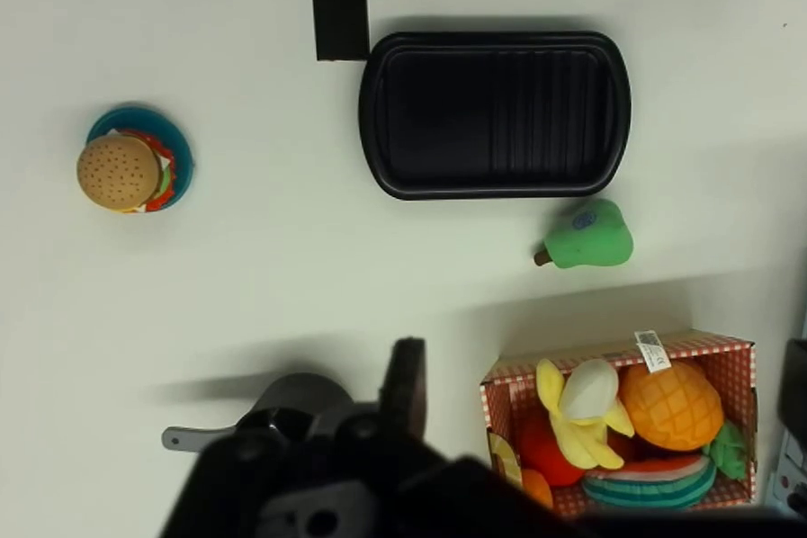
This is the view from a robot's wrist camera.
Relative to the banana plush toy at (580, 399), is steering to the right a move away from or toward it?
Answer:
toward
Reading the image line by line, starting at the top like a page of text, which of the green pear toy at (588, 240) or the banana plush toy at (580, 399) comes later?
Answer:
the banana plush toy
